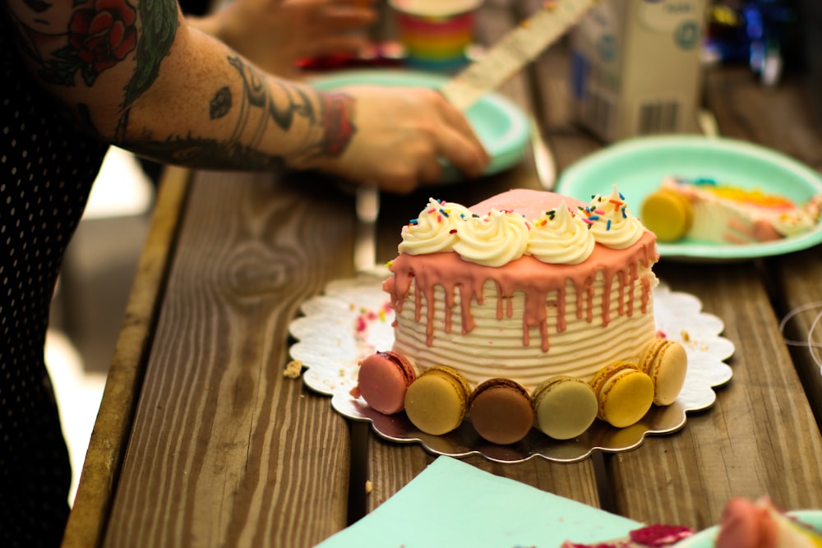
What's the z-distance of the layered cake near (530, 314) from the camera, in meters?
0.948m
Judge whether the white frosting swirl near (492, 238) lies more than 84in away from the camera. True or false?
false
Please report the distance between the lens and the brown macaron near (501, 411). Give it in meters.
0.943m
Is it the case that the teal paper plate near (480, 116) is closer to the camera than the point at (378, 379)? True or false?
false
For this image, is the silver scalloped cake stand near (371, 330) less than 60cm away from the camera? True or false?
false
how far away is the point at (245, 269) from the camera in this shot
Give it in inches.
47.5in
